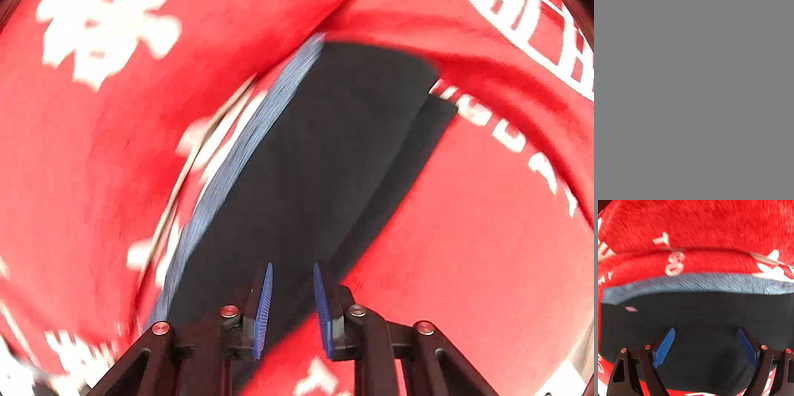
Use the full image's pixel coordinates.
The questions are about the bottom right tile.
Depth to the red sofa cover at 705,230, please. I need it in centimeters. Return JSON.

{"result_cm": 13.3}

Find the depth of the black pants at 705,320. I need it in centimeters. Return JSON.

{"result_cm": 13.7}

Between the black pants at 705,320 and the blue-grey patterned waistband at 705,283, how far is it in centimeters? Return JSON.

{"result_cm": 6.1}

